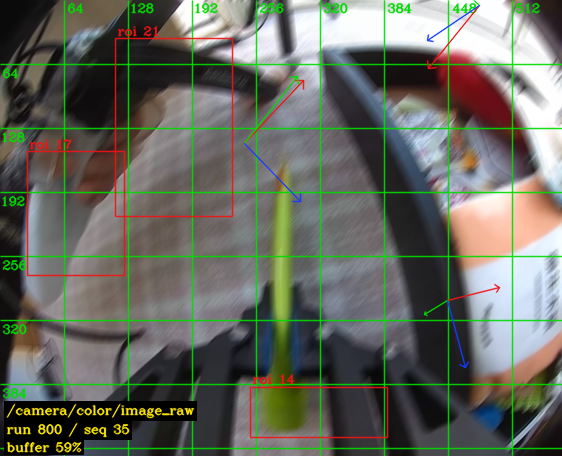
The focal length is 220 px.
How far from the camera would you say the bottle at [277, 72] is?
18.4 cm
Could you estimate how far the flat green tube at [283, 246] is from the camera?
11.1 cm
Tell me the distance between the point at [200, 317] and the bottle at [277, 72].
24.9 cm
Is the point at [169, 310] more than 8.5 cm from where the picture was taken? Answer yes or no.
yes
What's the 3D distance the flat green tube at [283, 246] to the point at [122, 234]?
20.3 cm
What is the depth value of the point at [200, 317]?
15.8 cm
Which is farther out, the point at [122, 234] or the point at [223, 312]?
the point at [122, 234]
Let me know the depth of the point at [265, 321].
8.8 cm
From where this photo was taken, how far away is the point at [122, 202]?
21.2 cm
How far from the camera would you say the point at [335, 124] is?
17.2 cm
